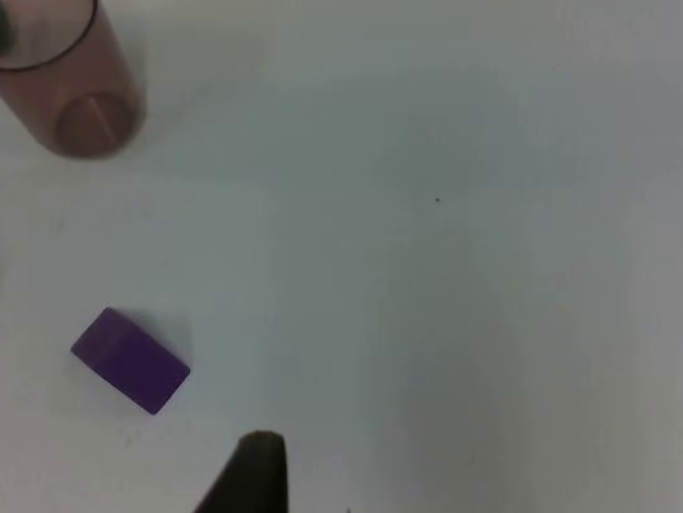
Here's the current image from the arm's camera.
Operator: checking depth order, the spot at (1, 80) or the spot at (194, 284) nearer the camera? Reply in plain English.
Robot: Going with the spot at (1, 80).
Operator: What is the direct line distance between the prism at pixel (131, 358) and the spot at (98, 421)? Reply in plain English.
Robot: Around 4.3 centimetres.
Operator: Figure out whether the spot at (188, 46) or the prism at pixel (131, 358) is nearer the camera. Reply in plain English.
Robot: The prism at pixel (131, 358) is the nearer one.
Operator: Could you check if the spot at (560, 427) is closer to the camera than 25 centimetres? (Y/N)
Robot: N.
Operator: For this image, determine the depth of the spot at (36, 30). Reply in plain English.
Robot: Close to 42.0 centimetres.
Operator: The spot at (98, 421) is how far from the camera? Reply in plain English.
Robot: That's 39.5 centimetres.
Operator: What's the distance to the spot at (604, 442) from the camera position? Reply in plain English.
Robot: It's roughly 38.2 centimetres from the lens.
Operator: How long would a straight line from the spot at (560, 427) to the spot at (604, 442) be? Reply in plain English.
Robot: That's roughly 2.1 centimetres.
